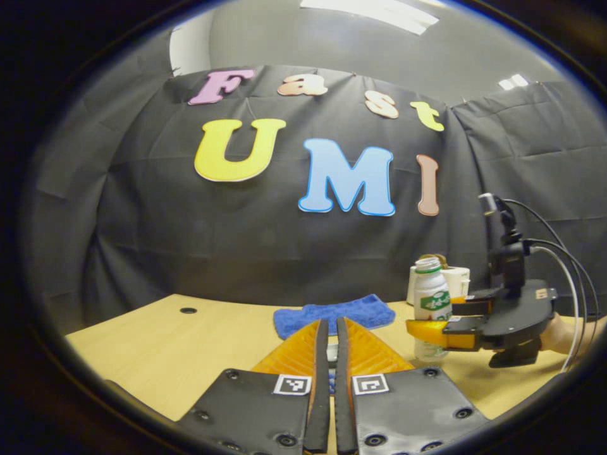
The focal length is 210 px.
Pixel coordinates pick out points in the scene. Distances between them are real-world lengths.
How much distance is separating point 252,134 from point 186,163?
0.286 meters

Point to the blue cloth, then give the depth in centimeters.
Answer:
[337, 313], 53.3 centimeters

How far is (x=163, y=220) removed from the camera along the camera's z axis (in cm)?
64.2

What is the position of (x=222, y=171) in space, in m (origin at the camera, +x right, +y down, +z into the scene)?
(-0.294, -0.223, 0.663)

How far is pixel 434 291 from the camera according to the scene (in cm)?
20.3

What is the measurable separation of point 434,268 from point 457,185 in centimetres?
85.4

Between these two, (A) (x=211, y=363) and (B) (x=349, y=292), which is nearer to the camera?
(A) (x=211, y=363)

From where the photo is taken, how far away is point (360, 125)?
0.762 m

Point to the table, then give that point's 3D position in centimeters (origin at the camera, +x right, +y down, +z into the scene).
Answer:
(189, 341), at (-27.5, 28.7, 34.0)

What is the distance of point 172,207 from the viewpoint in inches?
25.50

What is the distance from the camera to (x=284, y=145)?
27.74 inches

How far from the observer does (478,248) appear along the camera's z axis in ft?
2.257

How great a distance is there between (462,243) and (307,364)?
37.94 inches

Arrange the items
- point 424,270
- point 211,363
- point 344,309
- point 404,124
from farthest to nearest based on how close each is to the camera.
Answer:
point 404,124 > point 344,309 > point 211,363 > point 424,270

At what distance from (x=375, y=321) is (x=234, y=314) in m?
0.420

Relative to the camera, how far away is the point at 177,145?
25.75 inches

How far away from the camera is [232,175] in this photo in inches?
26.21

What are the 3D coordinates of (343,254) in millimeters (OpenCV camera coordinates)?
(137, 108, 690)

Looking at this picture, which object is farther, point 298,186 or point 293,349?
point 298,186
